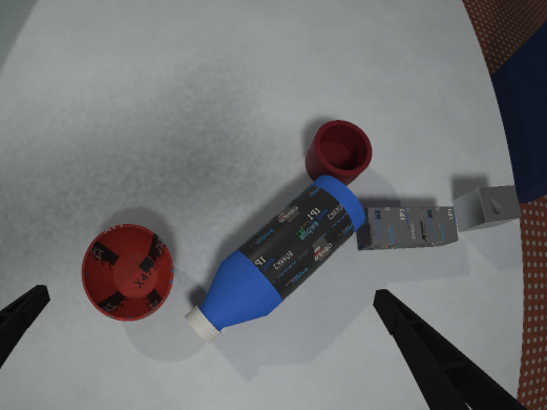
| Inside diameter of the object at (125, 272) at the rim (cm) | 7.6 centimeters |
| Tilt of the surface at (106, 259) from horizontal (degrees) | 54° |
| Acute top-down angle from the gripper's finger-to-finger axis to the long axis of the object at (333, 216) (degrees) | 41° |
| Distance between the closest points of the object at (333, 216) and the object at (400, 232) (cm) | 0.5 centimeters |
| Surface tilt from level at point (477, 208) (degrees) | 89° |
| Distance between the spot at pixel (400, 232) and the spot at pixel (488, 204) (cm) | 10.8 centimeters |
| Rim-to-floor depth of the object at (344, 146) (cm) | 3.5 centimeters |
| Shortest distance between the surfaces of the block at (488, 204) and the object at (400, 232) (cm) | 2.7 centimeters |
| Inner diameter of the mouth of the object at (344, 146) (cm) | 4.6 centimeters |
